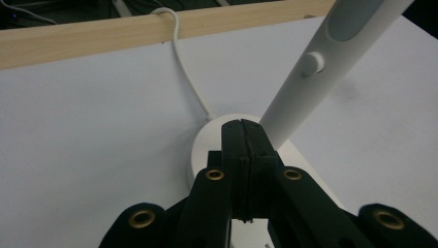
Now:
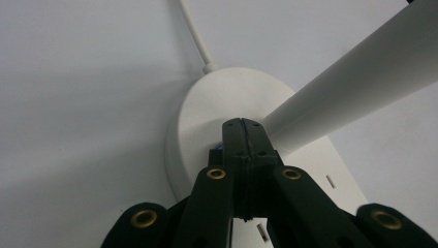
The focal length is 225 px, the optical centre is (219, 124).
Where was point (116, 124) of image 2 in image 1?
[154, 164]
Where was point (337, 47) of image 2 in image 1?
hidden
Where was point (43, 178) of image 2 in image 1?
[119, 201]
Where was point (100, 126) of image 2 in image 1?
[145, 167]
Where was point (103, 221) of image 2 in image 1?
hidden
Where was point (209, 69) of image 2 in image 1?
[210, 118]
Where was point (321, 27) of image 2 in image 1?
hidden
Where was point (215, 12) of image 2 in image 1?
[211, 72]
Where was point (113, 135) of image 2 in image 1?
[153, 171]
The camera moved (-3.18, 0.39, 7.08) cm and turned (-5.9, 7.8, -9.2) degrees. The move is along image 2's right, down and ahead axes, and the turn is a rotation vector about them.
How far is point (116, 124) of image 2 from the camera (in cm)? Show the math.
In image 1: (154, 164)
Lens distortion: small
With the camera's turn undone = (154, 164) rotated by (5.9, -7.8, 9.2) degrees = (116, 128)
Disparity in y = 128 − 124 = 4 px, too small to triangulate
Depth ≈ 12.5 cm
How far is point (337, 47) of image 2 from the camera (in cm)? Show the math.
In image 1: hidden, so can't triangulate
Depth ≈ 27.5 cm
